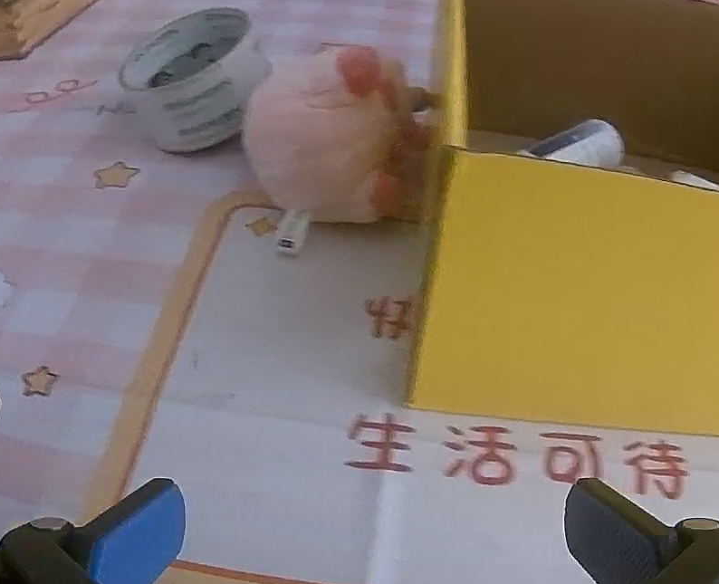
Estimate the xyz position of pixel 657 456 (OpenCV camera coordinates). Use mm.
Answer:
(120, 65, 248)

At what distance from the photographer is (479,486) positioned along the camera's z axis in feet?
0.780

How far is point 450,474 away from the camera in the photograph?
24.1cm

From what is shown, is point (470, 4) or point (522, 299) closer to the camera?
point (522, 299)

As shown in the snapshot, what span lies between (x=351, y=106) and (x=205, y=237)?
0.096m

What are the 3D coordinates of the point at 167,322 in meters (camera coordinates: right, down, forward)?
(-0.083, 0.013, 0.286)

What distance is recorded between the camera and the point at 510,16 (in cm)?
35.0

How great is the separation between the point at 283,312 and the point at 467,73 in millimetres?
187

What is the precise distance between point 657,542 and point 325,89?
0.807ft

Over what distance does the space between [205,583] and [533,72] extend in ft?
1.042

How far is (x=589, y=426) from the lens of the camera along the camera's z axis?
257 mm

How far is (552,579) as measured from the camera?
0.213m

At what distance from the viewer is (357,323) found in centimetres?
29.1

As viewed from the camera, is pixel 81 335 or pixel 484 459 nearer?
pixel 484 459

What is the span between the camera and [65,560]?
0.077 meters

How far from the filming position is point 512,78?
377 millimetres

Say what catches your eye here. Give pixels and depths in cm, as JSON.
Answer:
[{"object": "pink plush toy", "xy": [330, 141], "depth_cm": 29.6}, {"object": "white-and-blue tube", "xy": [579, 143], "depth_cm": 34.2}, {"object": "open yellow cardboard box", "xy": [684, 295], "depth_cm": 20.1}, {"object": "small white USB plug", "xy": [290, 234], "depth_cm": 31.4}]

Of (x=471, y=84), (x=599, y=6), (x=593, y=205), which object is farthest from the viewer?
(x=471, y=84)
